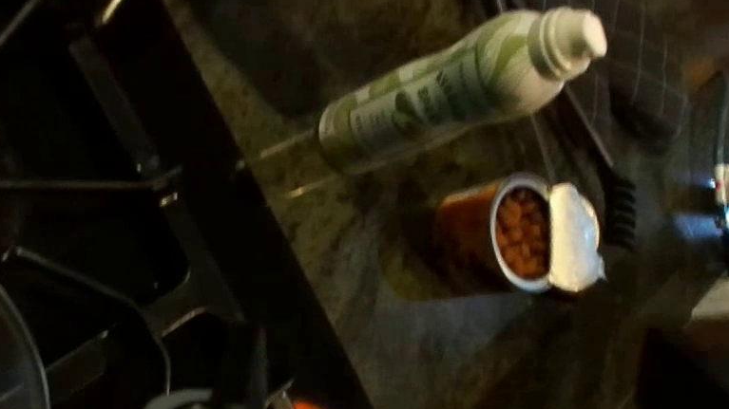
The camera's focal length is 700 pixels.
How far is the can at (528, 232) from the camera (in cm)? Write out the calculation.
Actual size ≈ 13.5 cm
Edges: (433, 232), (599, 232)
Apparent size = 599 − 433 = 166 px
Distance = focal length × actual size ÷ apparent size = 700 × 13.5 ÷ 166 = 56.9 cm
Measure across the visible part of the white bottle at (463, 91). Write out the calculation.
Actual size ≈ 4.6 cm
Edges: (442, 51), (479, 123)
Apparent size = √((479 − 442)² + (123 − 51)²) = 81 px
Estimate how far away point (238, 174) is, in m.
0.46
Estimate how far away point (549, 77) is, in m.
0.35
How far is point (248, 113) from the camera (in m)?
0.47
